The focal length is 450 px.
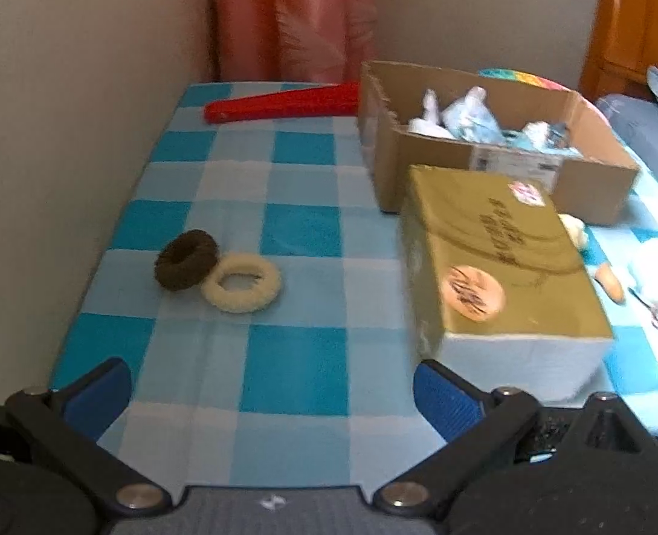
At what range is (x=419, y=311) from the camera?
0.23 m

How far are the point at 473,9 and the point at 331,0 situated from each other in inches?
29.34

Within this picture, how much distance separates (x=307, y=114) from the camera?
1.436ft

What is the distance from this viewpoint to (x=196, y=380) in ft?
0.74

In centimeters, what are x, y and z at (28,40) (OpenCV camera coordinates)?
(-14.6, -11.4, 16.6)

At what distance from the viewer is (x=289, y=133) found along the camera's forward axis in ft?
1.36

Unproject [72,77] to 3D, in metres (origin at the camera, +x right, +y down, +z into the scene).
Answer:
(-0.150, -0.114, 0.220)

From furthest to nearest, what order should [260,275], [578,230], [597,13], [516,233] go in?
1. [597,13]
2. [578,230]
3. [260,275]
4. [516,233]

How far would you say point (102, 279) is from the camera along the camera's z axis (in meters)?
0.27

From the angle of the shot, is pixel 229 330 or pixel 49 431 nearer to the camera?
pixel 49 431

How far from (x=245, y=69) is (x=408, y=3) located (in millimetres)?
648

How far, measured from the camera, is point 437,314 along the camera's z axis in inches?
7.95

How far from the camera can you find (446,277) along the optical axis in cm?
20.6

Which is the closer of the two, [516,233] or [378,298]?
[516,233]

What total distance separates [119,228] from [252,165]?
12.4 cm

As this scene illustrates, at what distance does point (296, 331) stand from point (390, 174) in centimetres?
12.8

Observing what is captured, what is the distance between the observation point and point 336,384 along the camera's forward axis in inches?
9.12

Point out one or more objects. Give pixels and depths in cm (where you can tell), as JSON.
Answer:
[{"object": "brown fuzzy hair tie", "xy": [185, 259]}, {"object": "gold tissue box", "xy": [495, 268], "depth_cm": 21.1}, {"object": "blue checked tablecloth", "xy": [277, 377], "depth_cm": 23.2}, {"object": "open cardboard box", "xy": [398, 153], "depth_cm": 29.2}]
